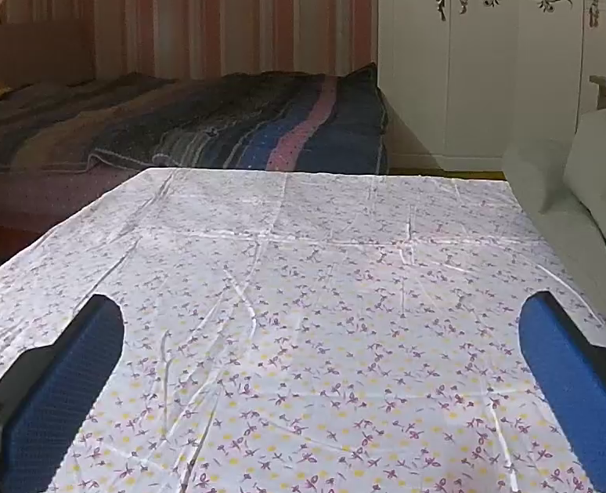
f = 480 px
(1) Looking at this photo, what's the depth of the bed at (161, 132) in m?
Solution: 1.58 m
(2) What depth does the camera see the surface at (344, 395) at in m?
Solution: 0.25 m
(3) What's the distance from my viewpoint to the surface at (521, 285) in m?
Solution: 0.34 m
